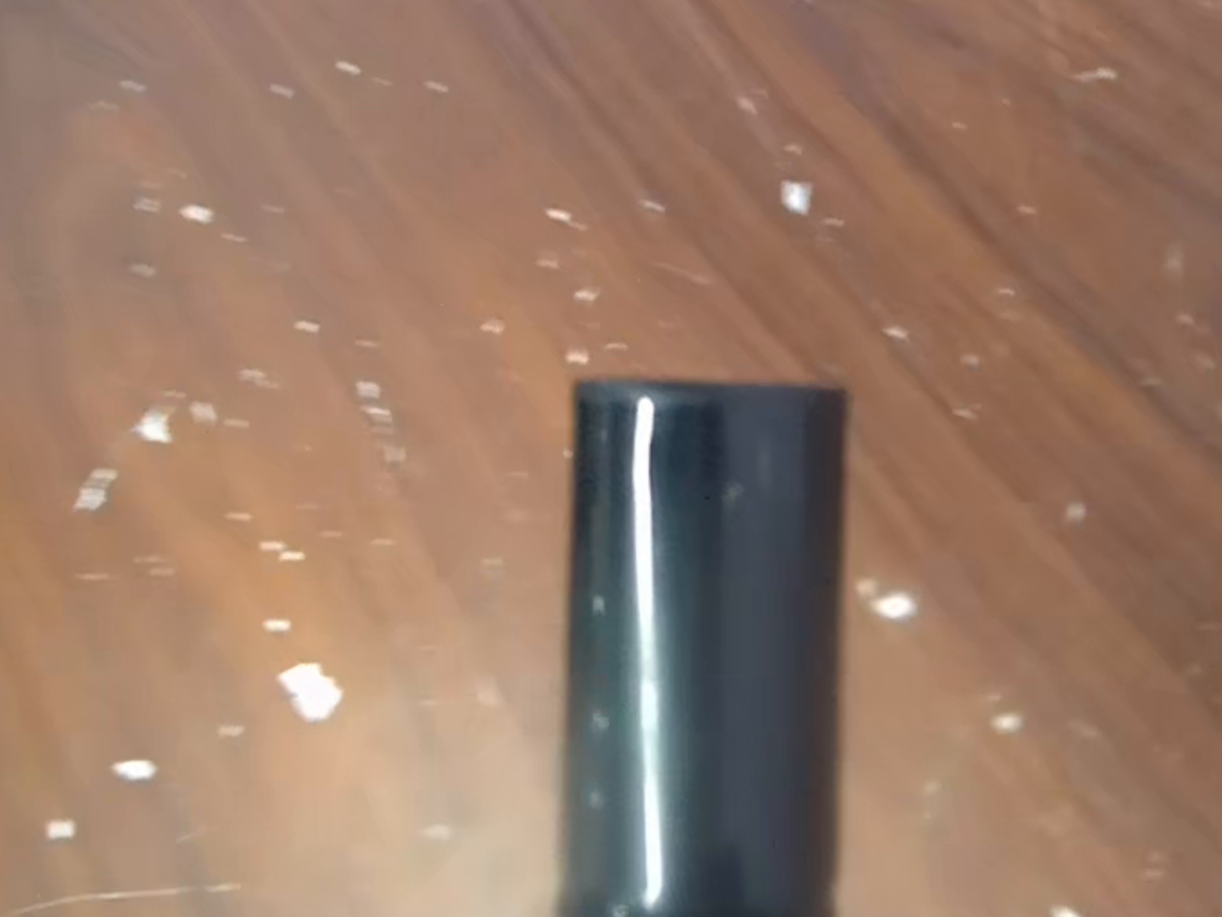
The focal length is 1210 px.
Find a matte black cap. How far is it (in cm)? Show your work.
Pixel: (705, 533)
Endpoints: (569, 702), (836, 711)
Span in pixels = √((836 − 569)² + (711 − 702)²) = 267 px
Real span ≈ 2.0 cm
Depth = focal length × real span ÷ span in pixels = 1210 × 2.0 ÷ 267 = 9.1 cm
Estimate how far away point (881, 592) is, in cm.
22.2
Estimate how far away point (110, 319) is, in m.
0.323
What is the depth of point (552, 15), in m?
0.297
